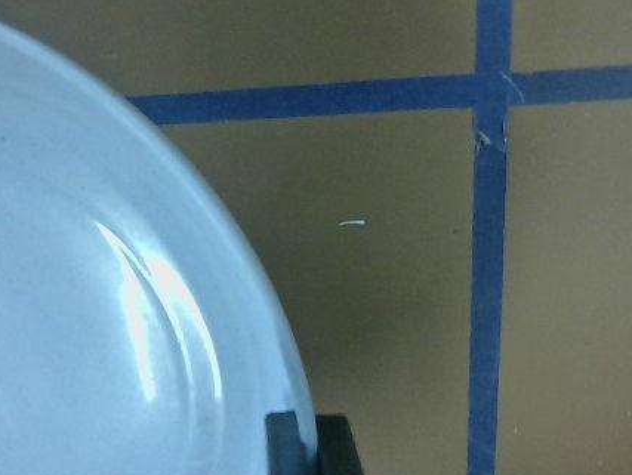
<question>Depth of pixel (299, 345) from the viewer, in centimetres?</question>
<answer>24.4 cm</answer>
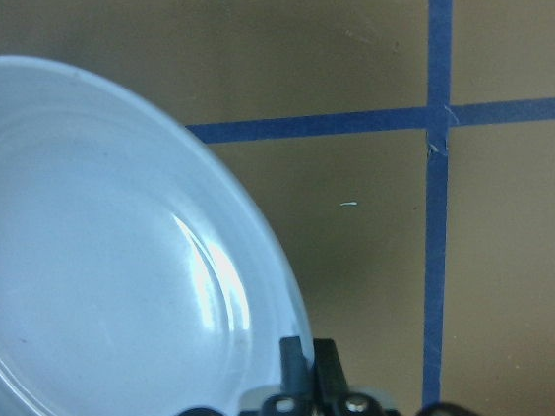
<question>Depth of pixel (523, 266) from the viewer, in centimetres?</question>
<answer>23.3 cm</answer>
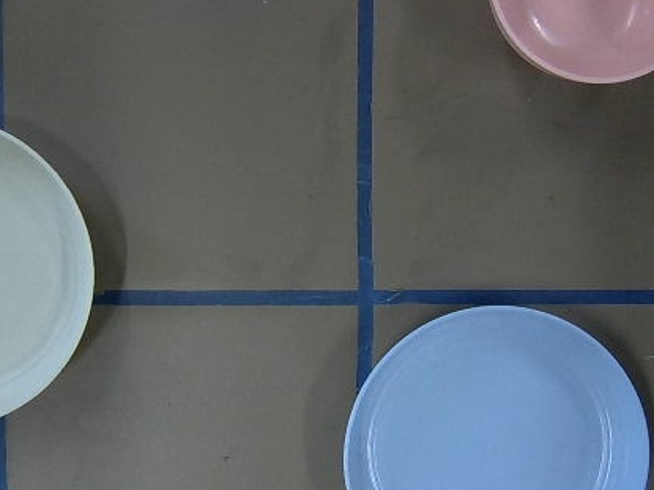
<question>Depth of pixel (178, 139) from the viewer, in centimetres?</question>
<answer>48.8 cm</answer>
